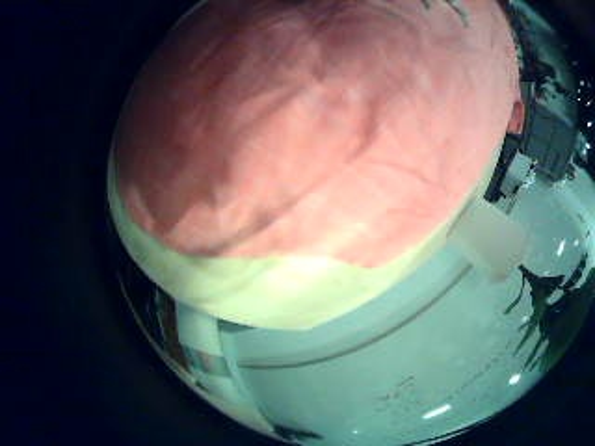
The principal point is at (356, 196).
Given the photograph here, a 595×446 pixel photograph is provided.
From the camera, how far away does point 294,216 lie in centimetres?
8.3

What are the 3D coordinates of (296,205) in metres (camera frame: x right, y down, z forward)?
(-0.036, 0.005, 0.079)

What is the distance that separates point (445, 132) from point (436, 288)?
0.935 meters

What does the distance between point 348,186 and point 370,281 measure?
252mm

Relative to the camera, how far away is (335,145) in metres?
0.067

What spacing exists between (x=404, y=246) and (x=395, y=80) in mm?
154

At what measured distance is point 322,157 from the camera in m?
0.068

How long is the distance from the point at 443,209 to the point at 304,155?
0.148 m

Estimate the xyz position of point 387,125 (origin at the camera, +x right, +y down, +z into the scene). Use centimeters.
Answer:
(1.7, -3.8, 7.0)

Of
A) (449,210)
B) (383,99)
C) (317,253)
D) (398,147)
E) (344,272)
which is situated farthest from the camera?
(344,272)

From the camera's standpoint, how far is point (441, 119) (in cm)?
7.6

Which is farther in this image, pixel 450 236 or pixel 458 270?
pixel 458 270

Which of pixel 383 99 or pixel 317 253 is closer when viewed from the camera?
pixel 383 99

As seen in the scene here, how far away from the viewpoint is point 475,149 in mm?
104

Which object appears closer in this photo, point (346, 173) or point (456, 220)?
point (346, 173)

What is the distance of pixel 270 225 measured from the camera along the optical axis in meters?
0.081

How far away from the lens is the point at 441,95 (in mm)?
66

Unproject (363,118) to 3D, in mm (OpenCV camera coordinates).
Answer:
(3, -39, 63)

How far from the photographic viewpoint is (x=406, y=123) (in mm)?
72

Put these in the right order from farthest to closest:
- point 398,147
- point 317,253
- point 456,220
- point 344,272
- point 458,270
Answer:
point 458,270 > point 456,220 > point 344,272 > point 317,253 > point 398,147

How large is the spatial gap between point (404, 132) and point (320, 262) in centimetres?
14.6

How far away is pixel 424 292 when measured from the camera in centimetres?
67.3

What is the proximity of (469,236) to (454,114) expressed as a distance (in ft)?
1.153
